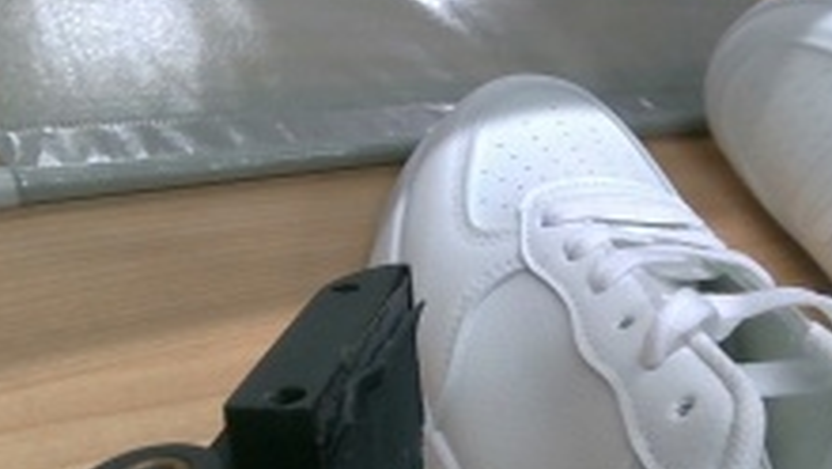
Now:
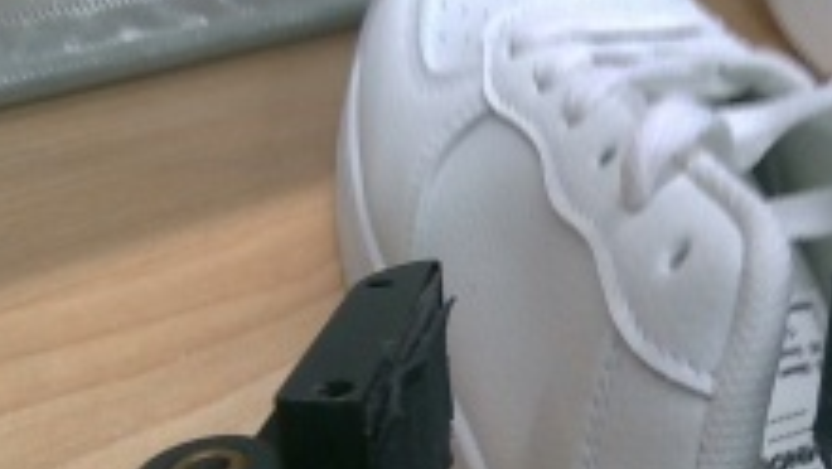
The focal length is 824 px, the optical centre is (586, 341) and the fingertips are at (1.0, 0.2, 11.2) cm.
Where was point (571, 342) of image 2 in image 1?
[593, 459]
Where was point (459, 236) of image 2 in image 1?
[492, 363]
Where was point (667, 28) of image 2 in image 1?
[665, 222]
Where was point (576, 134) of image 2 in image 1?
[600, 300]
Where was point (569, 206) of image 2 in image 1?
[594, 355]
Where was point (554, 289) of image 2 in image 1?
[577, 415]
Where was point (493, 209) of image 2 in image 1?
[525, 345]
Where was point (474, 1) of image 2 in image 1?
[511, 176]
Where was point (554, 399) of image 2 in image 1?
out of view
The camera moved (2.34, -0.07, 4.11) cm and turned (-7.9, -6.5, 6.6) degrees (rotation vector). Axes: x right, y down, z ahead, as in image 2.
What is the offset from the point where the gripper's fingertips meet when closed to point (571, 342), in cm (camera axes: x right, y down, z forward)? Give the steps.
In image 1: (593, 459)
Lens distortion: small
Without the rotation = (593, 459) rotated by (7.9, 6.5, -6.6) degrees = (693, 338)
Disparity in x = 693 - 571 = 122 px
Pixels from centre = 693 - 586 = 107 px
Depth = (focal length * move right - pixels from centre * move ahead) / disparity = (824 * 2.34 - 107 * 4.11) / 122 = (1928.16 - 439.77) / 122 = 1488.39 / 122 = 12.2 cm
Right of the camera = (x - centre x) * depth / focal length = (571 - 586) * 12.2 / 824 = -0.2 cm
Down from the camera = (y - centre y) * depth / focal length = (342 - 341) * 12.2 / 824 = 0.0 cm
From the fingertips = (right, down, depth) - fingertips = (-0.2, 0.0, 12.2) - (1.0, 0.2, 11.2) = (-1.2, -0.2, 1.0) cm
Between the fingers? maybe
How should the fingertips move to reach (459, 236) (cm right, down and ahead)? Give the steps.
In image 1: (492, 363)
Lens distortion: small
Without the rotation = (492, 363) rotated by (7.9, 6.5, -6.6) degrees = (582, 255)
Disparity in x = 582 - 459 = 123 px
Pixels from centre = 582 - 586 = -4 px
Depth = (focal length * move right - pixels from centre * move ahead) / disparity = (824 * 2.34 - (-4) * 4.11) / 123 = (1928.16 - (-16.44)) / 123 = 1944.6 / 123 = 15.8 cm
Right of the camera = (x - centre x) * depth / focal length = (459 - 586) * 15.8 / 824 = -2.4 cm
Down from the camera = (y - centre y) * depth / focal length = (236 - 341) * 15.8 / 824 = -2.0 cm
From the fingertips = (right, down, depth) - fingertips = (-2.4, -2.0, 15.8) - (1.0, 0.2, 11.2) = (-3.4, -2.2, 4.6) cm
Between the fingers? no
